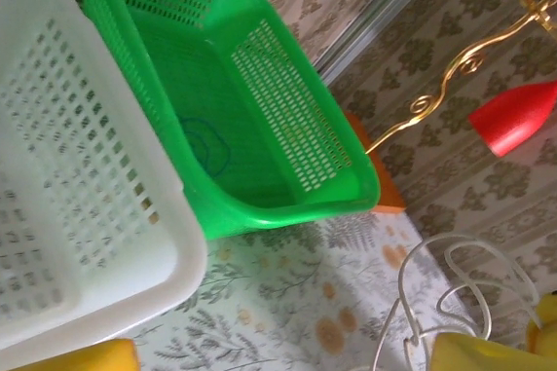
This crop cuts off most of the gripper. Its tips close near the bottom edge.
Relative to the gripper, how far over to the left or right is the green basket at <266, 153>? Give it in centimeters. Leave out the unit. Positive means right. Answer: -1.7
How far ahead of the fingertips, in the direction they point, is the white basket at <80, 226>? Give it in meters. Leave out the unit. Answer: 0.156
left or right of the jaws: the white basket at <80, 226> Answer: left
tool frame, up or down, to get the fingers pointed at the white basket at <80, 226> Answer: down
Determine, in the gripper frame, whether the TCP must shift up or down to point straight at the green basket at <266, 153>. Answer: down
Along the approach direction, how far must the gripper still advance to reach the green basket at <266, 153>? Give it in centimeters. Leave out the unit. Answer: 40.7
